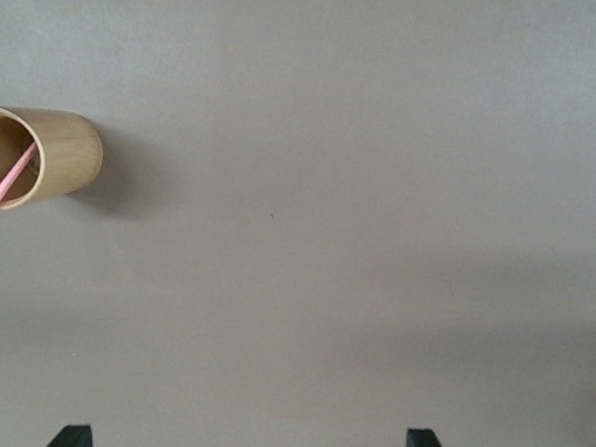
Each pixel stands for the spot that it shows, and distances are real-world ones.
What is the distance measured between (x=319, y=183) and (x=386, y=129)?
8.3cm

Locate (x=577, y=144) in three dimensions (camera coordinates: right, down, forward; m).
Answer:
(0.271, -0.076, 0.521)

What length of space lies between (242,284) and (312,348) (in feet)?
0.334

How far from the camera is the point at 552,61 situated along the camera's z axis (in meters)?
0.507

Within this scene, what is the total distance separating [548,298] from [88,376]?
496 mm

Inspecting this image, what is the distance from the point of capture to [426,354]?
1.839 feet

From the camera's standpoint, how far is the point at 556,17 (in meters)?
0.500

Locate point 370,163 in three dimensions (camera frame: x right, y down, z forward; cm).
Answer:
(7.0, -5.8, 52.5)

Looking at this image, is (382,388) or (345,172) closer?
(345,172)

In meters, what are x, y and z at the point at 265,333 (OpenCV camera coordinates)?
(-0.034, 0.117, 0.557)

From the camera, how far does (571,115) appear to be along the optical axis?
51.6cm

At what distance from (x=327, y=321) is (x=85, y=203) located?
0.901 ft

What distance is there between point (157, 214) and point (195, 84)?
13.4cm

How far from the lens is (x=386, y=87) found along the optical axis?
0.512 m

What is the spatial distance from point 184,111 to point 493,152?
30.2 cm

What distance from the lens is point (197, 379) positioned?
567 mm

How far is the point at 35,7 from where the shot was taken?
0.499 meters

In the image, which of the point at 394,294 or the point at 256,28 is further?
the point at 394,294

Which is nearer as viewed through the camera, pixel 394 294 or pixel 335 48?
pixel 335 48

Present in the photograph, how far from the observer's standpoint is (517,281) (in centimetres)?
54.6

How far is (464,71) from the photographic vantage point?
50.9 centimetres
